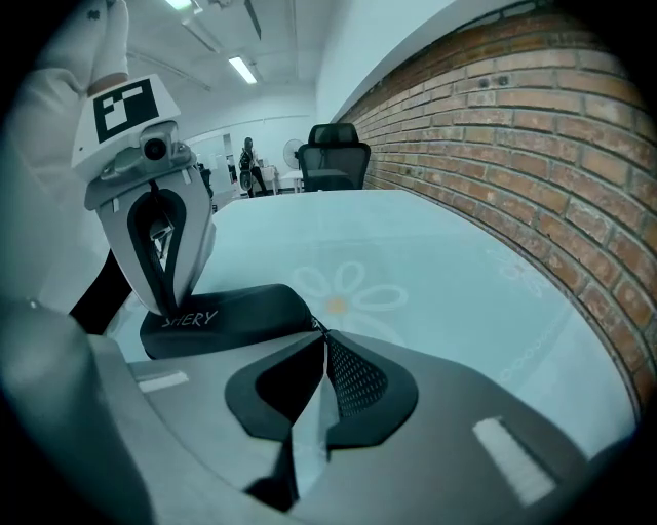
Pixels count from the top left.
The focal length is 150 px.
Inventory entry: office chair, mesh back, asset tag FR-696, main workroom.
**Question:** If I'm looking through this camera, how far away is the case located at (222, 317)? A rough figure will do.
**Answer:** 9 cm.

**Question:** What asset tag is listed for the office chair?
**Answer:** The asset tag listed for the office chair is FR-696.

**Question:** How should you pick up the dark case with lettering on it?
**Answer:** Grip it gently across its narrow sides and lift it slowly so it doesn't slip or get squashed.

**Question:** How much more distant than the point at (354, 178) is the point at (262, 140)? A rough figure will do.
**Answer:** 239 cm.

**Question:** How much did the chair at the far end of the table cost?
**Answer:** I can't tell what the chair cost from a photo.

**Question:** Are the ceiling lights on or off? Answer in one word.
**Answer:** On

